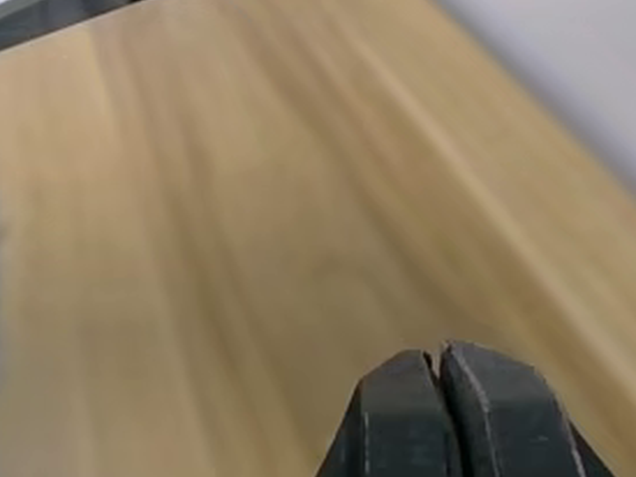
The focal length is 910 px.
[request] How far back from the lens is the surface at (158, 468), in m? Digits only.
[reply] 0.315
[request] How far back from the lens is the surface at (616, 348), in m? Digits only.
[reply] 0.312
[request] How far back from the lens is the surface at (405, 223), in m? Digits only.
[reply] 0.386
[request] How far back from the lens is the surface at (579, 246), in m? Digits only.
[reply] 0.354
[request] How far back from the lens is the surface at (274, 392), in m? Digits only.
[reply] 0.329
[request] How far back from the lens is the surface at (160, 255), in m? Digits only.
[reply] 0.407
